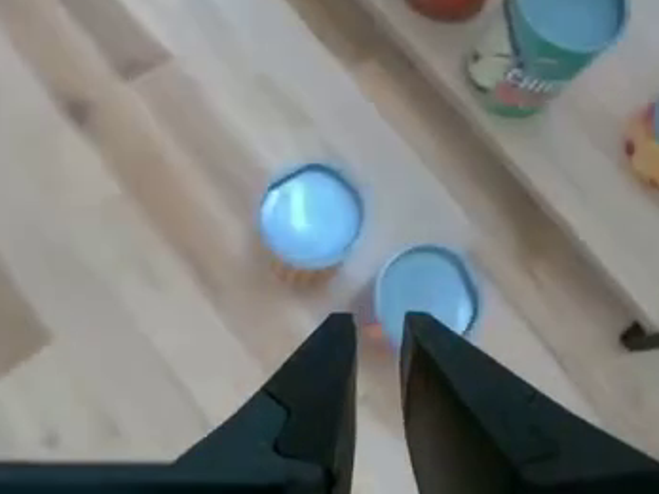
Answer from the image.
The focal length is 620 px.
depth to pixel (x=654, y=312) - 38 cm.
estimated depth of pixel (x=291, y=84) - 43 cm.
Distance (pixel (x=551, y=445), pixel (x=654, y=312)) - 37 cm.
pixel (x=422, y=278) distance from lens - 34 cm.
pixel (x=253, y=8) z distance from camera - 44 cm.
